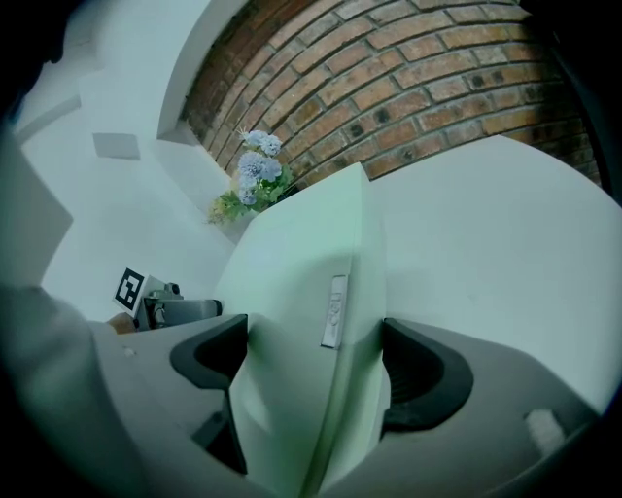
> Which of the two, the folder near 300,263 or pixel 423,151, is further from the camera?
Pixel 423,151 is the more distant one.
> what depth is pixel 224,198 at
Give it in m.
About 0.37 m.
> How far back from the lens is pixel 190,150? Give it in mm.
437 mm.
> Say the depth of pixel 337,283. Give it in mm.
Depth: 79 mm.
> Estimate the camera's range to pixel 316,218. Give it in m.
The camera is 0.12 m from pixel 316,218.
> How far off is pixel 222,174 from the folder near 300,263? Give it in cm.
About 66 cm apart.
